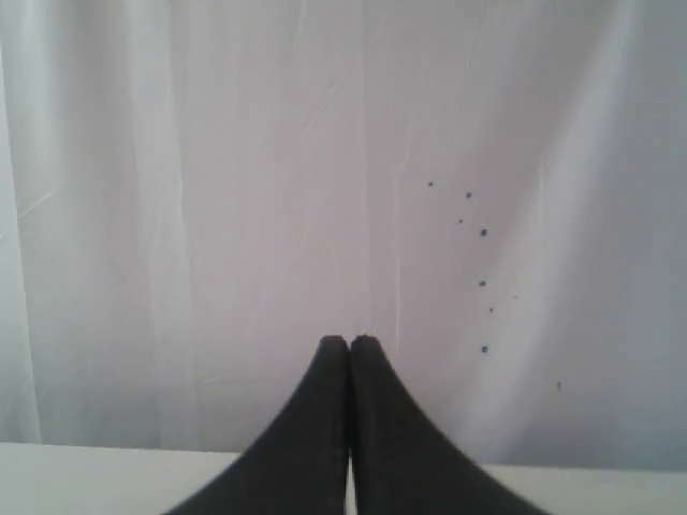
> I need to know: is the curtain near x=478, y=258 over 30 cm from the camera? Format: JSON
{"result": true}
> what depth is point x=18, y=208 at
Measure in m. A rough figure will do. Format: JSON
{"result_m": 0.69}
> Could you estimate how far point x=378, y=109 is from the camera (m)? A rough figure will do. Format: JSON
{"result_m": 0.64}
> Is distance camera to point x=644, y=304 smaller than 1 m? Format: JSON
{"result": true}
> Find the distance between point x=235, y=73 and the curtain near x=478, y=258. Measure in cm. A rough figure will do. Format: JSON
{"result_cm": 38}
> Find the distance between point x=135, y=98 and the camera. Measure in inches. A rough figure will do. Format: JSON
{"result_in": 26}
